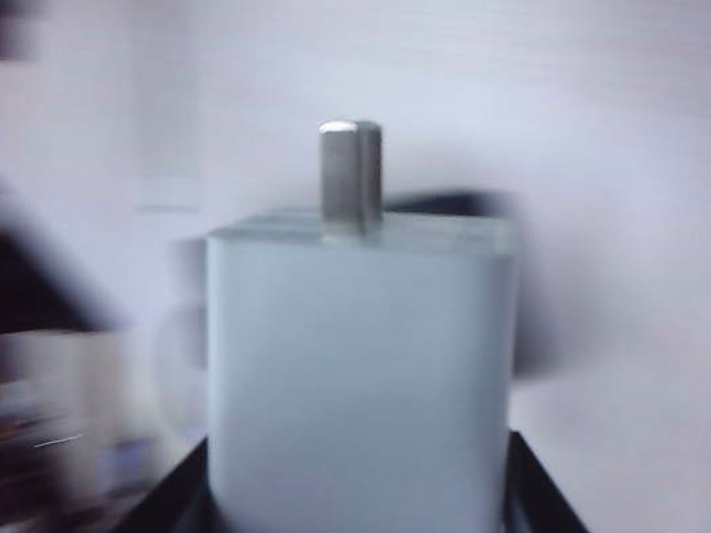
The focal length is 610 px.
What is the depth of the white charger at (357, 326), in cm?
8.3
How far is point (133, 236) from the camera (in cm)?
57.5
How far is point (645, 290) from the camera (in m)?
0.203
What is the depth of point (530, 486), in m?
0.086
